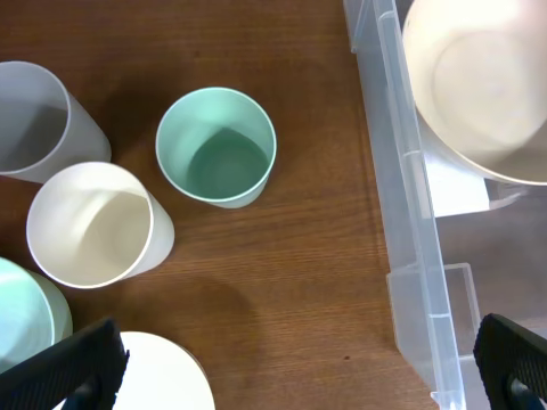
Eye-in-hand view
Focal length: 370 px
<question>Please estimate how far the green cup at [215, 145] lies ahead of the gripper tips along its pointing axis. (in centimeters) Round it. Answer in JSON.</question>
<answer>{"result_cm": 23}</answer>
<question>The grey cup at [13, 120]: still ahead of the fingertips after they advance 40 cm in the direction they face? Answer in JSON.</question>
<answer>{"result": false}</answer>
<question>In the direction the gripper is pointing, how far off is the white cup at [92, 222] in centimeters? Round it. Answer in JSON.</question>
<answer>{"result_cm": 18}</answer>
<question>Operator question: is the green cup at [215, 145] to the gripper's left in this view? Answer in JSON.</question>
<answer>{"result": true}</answer>
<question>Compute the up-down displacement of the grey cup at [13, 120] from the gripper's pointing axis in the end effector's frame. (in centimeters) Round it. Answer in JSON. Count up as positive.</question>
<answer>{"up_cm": 1}</answer>
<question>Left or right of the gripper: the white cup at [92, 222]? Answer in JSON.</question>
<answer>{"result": "left"}</answer>
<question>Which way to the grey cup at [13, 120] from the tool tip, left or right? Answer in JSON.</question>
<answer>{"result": "left"}</answer>
